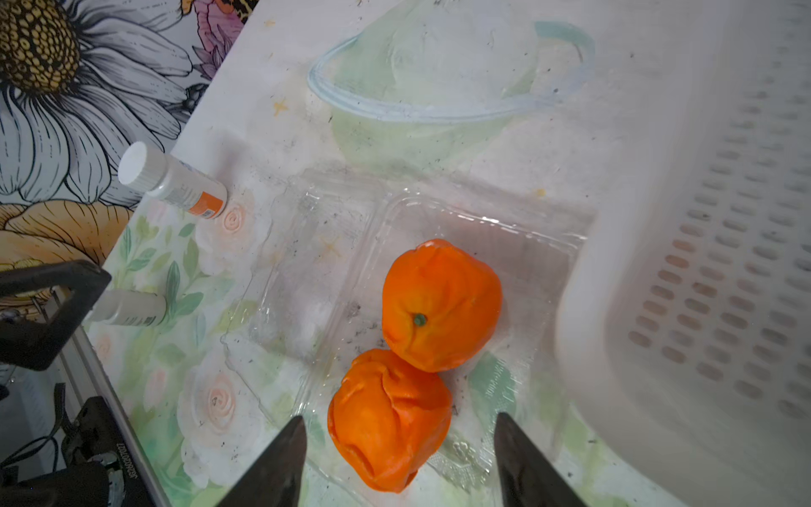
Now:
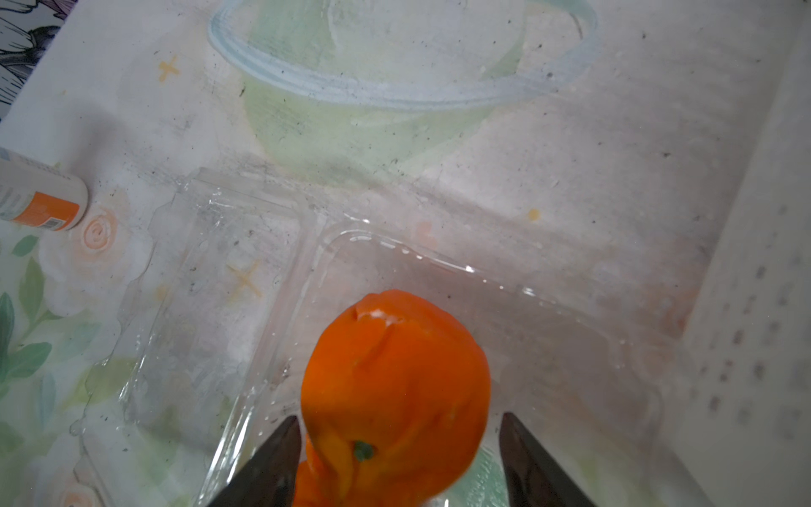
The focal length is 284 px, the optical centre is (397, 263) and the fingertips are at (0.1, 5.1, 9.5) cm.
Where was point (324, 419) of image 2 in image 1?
[395, 301]
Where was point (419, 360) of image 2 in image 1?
[452, 265]
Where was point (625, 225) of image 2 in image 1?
[611, 197]
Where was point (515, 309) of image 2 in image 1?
[524, 261]
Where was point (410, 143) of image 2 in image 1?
[449, 146]
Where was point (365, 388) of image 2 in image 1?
[422, 281]
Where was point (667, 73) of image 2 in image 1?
[650, 83]
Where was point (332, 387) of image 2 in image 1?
[401, 284]
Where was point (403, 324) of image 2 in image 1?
[445, 248]
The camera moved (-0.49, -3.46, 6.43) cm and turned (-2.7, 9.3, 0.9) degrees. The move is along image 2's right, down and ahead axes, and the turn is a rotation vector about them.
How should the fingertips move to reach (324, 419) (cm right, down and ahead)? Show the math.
In image 1: (395, 301)
Lens distortion: small
Without the rotation = (395, 301) rotated by (2.7, -9.3, -0.9) degrees = (349, 288)
Disparity in y = 288 - 419 = -131 px
Pixels from centre = 288 - 263 = 25 px
Depth = (focal length * move down - pixels from centre * move ahead) / disparity = (284 * (-3.46) - 25 * 6.43) / (-131) = (-982.64 - 160.75) / (-131) = -1143.39 / (-131) = 8.7 cm
Right of the camera: about -2.2 cm
Down from the camera: about 4.4 cm
From the fingertips = (right, down, depth) - fingertips = (-2.2, 4.4, 8.7) - (0.1, 5.1, 9.5) = (-2.3, -0.7, -0.8) cm
Between the fingers? maybe
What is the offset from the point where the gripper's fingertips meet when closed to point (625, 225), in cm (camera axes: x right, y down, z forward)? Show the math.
In image 1: (611, 197)
Lens distortion: small
Without the rotation = (611, 197) rotated by (2.7, -9.3, -0.9) degrees = (547, 187)
Disparity in x = 547 - 625 = -78 px
Pixels from centre = 547 - 397 = 150 px
Depth = (focal length * move right - pixels from centre * move ahead) / disparity = (284 * (-0.49) - 150 * 6.43) / (-78) = (-139.16 - 964.5) / (-78) = -1103.66 / (-78) = 14.1 cm
Right of the camera = (x - centre x) * depth / focal length = (625 - 397) * 14.1 / 284 = 11.3 cm
Down from the camera = (y - centre y) * depth / focal length = (225 - 263) * 14.1 / 284 = -1.9 cm
From the fingertips = (right, down, depth) - fingertips = (11.3, -1.9, 14.1) - (0.1, 5.1, 9.5) = (11.2, -7.0, 4.6) cm
Between the fingers? no
